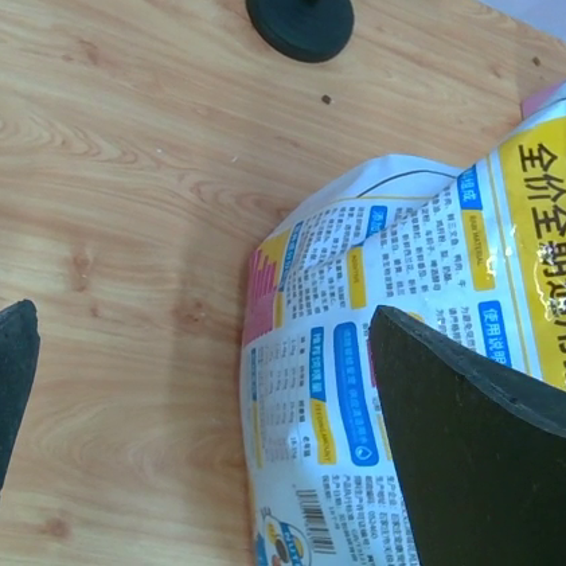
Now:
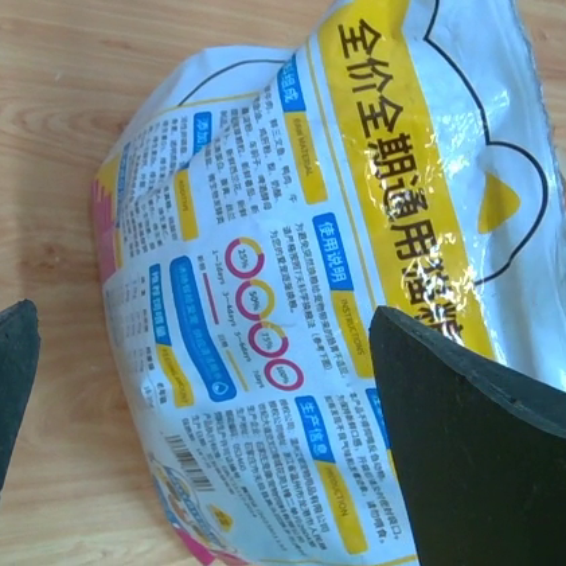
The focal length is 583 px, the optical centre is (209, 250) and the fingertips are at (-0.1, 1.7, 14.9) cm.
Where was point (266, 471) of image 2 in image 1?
[398, 544]
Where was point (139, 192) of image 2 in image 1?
[309, 263]
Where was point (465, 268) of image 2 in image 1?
out of view
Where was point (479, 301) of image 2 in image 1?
out of view
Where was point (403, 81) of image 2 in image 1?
out of view
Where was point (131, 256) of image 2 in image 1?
[292, 317]
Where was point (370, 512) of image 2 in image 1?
out of view
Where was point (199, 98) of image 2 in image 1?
[378, 194]
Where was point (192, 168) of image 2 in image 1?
[367, 247]
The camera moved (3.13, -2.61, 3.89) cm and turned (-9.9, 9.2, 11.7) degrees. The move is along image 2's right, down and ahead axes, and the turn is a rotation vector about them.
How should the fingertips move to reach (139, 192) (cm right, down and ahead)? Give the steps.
Match in image 1: (309, 263)
Lens distortion: small
Without the rotation = (309, 263) rotated by (9.9, -9.2, -11.7) degrees = (206, 152)
Disparity in x = 206 − 139 = 67 px
Pixels from centre = 206 − 209 = -3 px
Depth = (focal length × move right − pixels from centre × move ahead) / disparity = (583 × 3.13 − (-3) × 3.89) / 67 = (1824.79 − (-11.67)) / 67 = 1836.46 / 67 = 27.4 cm
Right of the camera = (x − centre x) × depth / focal length = (139 − 209) × 27.4 / 583 = -3.3 cm
Down from the camera = (y − centre y) × depth / focal length = (192 − 250) × 27.4 / 583 = -2.7 cm
Offset = (right, down, depth) − fingertips = (-3.3, -2.7, 27.4) − (-0.1, 1.7, 14.9) = (-3.2, -4.4, 12.5) cm
If I closed now, would that point be between the fingertips? no
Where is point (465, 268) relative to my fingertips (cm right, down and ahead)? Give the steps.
Match in image 1: out of view, so can't triangulate
Estimated depth ≈ 19.2 cm
Right of the camera = (x − centre x) × depth / focal length = (465 − 209) × 19.2 / 583 = 8.4 cm
Down from the camera = (y − centre y) × depth / focal length = (268 − 250) × 19.2 / 583 = 0.6 cm
Offset = (right, down, depth) − fingertips = (8.4, 0.6, 19.2) − (-0.1, 1.7, 14.9) = (8.5, -1.1, 4.3) cm
If I closed now, would that point be between the fingertips? no
